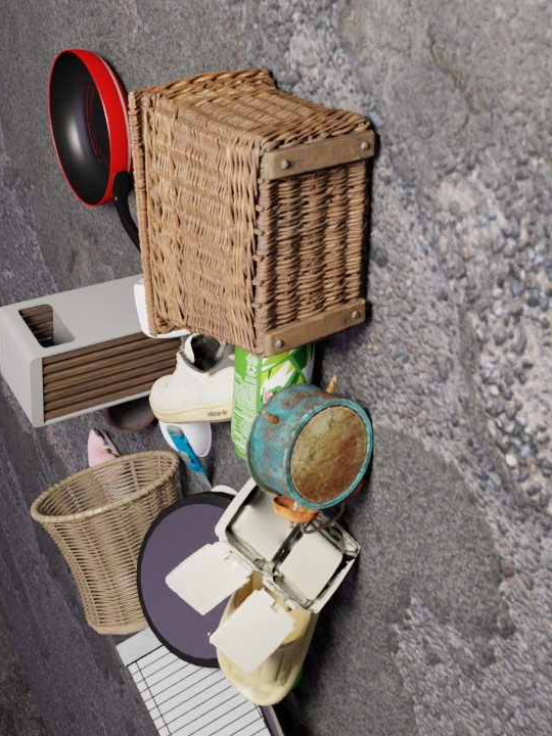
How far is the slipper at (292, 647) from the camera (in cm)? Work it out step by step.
Edge pixels: (307, 610), (245, 698)
Real size across the view ≈ 12.4 cm
Size in the image = √((307 − 245)² + (698 − 610)²) = 108 px
Focal length ≈ 940 px
Depth = focal length × real size ÷ size in the image = 940 × 12.4 ÷ 108 = 107.9 cm
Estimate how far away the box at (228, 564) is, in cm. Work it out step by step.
Edge pixels: (336, 517), (220, 652)
Real size across the view ≈ 18.9 cm
Size in the image = √((336 − 220)² + (652 − 517)²) = 178 px
Depth = focal length × real size ÷ size in the image = 940 × 18.9 ÷ 178 = 99.8 cm
